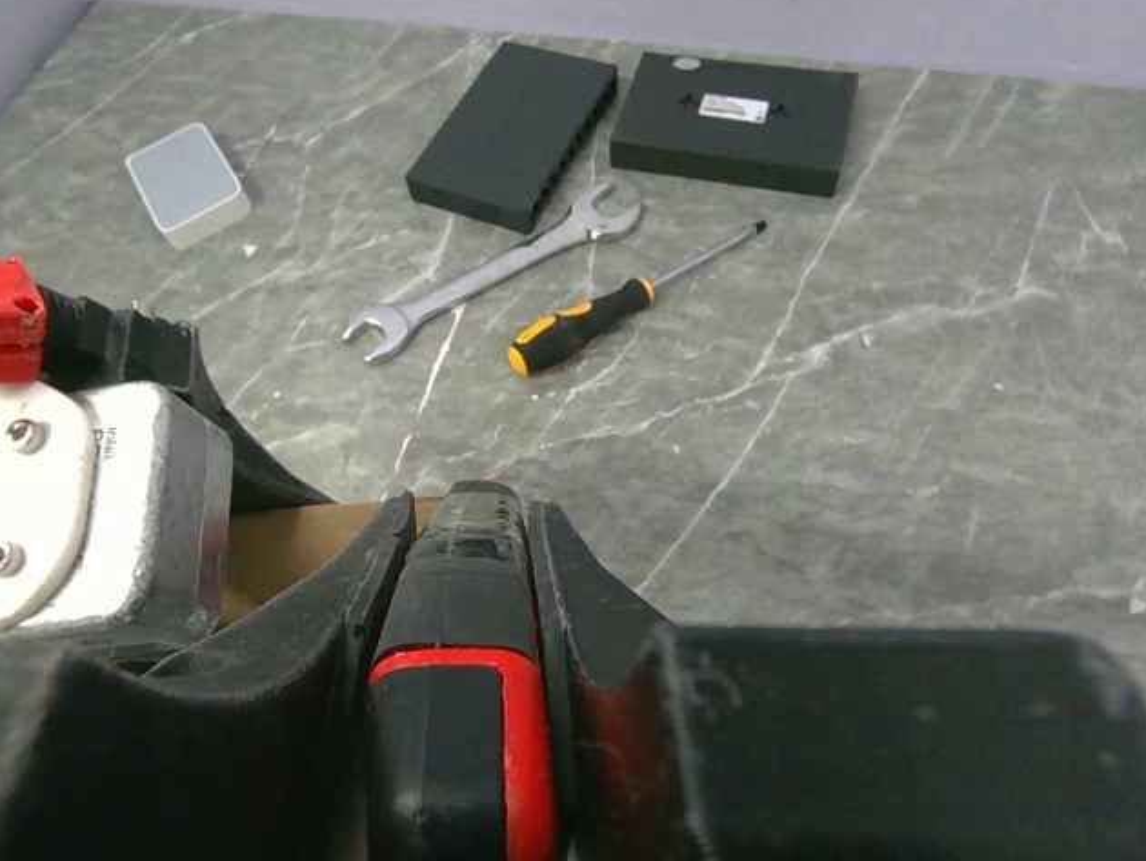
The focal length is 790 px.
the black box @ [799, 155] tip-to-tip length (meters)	0.16
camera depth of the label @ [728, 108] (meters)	0.56
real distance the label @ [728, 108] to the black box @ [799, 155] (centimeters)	7
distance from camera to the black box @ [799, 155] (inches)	21
